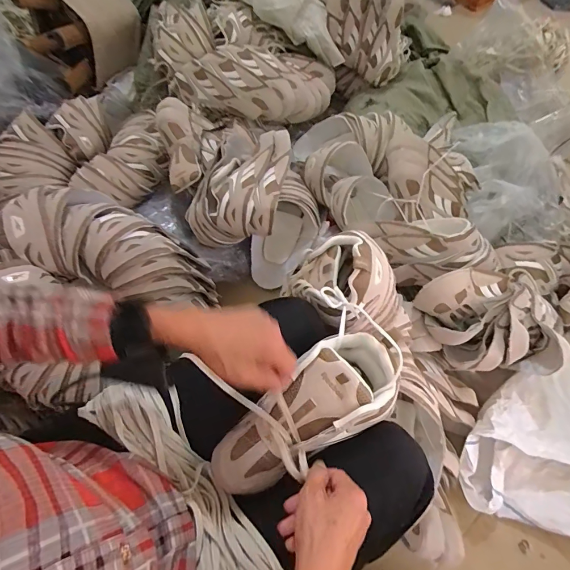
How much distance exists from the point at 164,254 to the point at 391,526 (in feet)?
1.873

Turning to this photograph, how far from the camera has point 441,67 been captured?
4.167ft

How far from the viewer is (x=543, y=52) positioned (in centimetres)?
118.1

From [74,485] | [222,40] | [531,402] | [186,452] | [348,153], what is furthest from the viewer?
[222,40]

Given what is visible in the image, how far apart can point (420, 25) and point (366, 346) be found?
1.617 meters

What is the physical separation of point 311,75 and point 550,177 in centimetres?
81.3

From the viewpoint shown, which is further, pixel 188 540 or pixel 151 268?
pixel 151 268

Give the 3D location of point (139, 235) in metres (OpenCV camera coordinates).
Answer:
(-0.278, -0.095, 0.691)

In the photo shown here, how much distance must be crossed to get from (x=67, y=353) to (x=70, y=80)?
1327 mm

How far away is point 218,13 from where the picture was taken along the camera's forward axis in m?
1.122

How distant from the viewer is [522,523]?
0.717 meters

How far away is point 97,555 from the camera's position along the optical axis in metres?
0.241

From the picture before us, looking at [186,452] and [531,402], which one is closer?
[186,452]

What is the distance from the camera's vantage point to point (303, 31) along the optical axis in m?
1.148

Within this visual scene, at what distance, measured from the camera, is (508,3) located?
1.198 m

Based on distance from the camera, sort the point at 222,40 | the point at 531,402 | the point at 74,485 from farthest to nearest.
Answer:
the point at 222,40, the point at 531,402, the point at 74,485

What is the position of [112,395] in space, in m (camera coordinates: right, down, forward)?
(-0.226, 0.145, 0.472)

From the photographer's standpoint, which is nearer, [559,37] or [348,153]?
[348,153]

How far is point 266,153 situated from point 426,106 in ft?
2.456

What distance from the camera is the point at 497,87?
1.202 metres

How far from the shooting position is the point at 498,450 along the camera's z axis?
2.409ft

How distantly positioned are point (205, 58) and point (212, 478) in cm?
101.4

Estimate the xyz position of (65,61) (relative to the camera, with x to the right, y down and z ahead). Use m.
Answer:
(-0.728, -0.740, 1.196)
